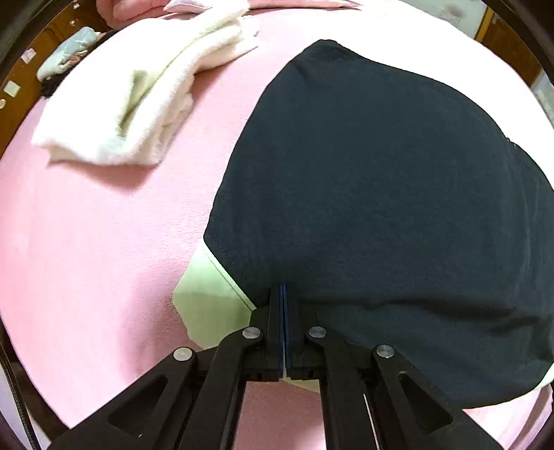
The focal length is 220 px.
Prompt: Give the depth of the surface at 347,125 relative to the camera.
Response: 6.0 inches.

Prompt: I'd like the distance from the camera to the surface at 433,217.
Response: 5.0 inches.

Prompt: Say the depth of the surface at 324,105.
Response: 6.4 inches.

